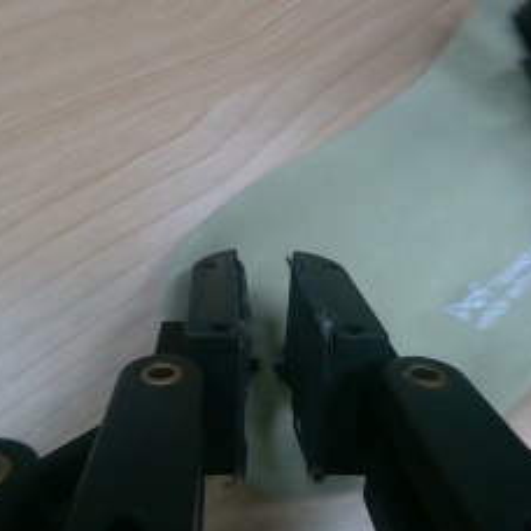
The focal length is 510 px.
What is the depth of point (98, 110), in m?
0.14
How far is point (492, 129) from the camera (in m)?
0.14
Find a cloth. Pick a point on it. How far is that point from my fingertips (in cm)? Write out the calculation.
Where the fingertips would meet: at (259, 313), depth ~ 11.4 cm
Cloth: at (485, 210), depth ~ 12.3 cm
Ahead = object depth - fingertip depth = 12.3 - 11.4 = 0.9 cm
Right of the fingertips ~ 5.6 cm
Down from the fingertips ~ -2.4 cm
Total distance = sqrt(ahead**2 + right**2 + down**2) = sqrt(0.9**2 + 5.6**2 + (-2.4)**2) = 6.2 cm
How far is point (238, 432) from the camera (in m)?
0.07
